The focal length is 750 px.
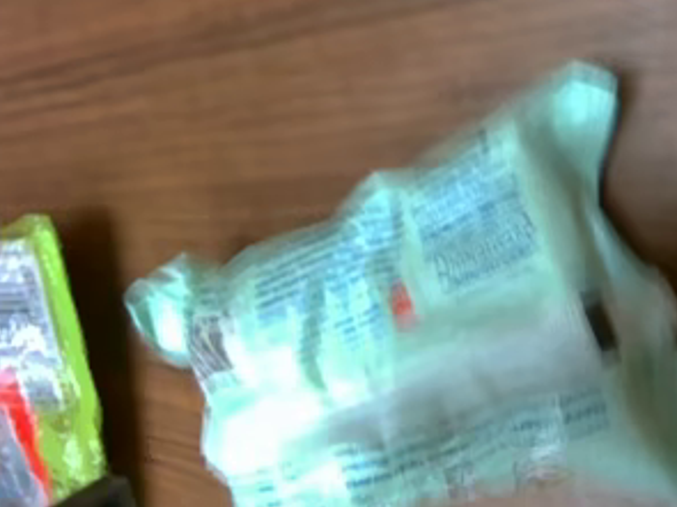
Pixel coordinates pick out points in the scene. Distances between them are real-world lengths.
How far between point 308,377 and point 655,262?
0.242 ft

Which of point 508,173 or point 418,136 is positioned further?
point 418,136

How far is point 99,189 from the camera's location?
21.8 centimetres

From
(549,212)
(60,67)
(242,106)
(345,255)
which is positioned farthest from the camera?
(60,67)

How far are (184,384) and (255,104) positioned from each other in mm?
87

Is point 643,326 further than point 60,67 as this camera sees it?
No

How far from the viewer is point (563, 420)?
0.441 ft

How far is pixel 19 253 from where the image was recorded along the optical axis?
20.8cm

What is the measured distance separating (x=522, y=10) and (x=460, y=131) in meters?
0.028

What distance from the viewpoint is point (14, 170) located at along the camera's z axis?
235 mm

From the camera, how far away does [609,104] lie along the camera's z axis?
13.6cm

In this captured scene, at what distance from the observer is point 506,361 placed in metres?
0.136

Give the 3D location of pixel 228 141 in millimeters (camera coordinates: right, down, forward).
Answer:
(-27, -28, 189)

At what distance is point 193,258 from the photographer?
20.6 centimetres

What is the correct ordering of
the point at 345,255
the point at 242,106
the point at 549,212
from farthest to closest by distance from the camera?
the point at 242,106 → the point at 345,255 → the point at 549,212

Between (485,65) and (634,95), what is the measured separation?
31 millimetres

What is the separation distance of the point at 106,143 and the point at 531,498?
0.475 feet

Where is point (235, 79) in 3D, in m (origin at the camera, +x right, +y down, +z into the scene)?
(-0.024, -0.042, 0.183)

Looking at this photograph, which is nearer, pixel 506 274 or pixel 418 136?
pixel 506 274

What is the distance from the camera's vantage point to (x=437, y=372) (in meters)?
0.142

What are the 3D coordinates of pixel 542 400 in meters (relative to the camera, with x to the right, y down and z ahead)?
(0.038, 0.027, 0.135)

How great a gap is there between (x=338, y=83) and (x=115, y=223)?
85 millimetres

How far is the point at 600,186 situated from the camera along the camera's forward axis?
143mm
